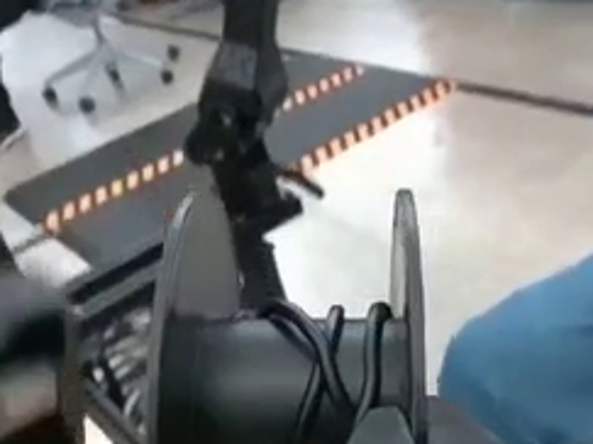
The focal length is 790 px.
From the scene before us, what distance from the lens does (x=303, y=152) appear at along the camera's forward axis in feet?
8.84

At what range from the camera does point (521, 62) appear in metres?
2.95

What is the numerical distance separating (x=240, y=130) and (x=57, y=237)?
2.01 m

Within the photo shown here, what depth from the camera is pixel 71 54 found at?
155.83 inches

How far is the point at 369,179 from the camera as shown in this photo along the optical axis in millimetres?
2445

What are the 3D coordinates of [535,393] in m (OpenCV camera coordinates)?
(0.202, 0.145, 0.644)

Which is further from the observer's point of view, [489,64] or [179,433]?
[489,64]

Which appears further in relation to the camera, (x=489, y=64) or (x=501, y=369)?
(x=489, y=64)

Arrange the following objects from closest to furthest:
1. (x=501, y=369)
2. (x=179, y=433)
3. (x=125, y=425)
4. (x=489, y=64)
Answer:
1. (x=179, y=433)
2. (x=125, y=425)
3. (x=501, y=369)
4. (x=489, y=64)

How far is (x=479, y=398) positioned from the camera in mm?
660

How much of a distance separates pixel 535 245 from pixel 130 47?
2648 mm

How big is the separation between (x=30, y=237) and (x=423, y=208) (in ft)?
4.23

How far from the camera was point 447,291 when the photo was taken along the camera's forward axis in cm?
184.6

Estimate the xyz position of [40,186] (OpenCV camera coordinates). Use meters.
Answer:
(-0.926, -0.121, 2.965)

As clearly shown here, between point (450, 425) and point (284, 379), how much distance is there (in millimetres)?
40

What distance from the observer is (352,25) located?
3.81m

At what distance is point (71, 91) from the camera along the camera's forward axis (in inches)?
147.45

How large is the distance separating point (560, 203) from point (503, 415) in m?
1.52

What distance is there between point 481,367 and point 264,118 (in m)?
0.29

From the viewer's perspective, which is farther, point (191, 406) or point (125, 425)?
point (125, 425)

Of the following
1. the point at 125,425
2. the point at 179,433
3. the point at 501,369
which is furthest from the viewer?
the point at 501,369

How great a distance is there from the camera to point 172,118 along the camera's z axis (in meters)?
3.26

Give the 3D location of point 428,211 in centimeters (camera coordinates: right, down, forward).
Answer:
(37.0, -2.7, 220.2)
